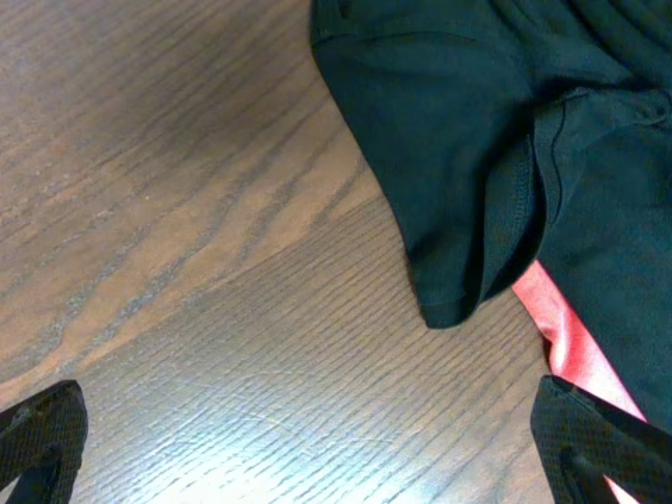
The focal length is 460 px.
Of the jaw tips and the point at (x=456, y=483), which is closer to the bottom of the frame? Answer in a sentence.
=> The point at (x=456, y=483) is closer to the bottom edge than the jaw tips.
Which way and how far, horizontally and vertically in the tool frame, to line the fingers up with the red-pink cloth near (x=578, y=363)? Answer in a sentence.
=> It's 15.1 centimetres to the right and 9.0 centimetres down in the gripper's frame.
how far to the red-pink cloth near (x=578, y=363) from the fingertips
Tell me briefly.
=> 21.9 centimetres.
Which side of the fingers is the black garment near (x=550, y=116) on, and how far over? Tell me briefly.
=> 12.7 centimetres to the right.
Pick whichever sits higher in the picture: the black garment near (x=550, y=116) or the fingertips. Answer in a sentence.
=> The black garment near (x=550, y=116) is higher in the picture.
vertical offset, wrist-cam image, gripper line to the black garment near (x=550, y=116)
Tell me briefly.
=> Estimate: 3.7 centimetres up.
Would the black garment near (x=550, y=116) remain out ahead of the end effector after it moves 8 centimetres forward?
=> yes
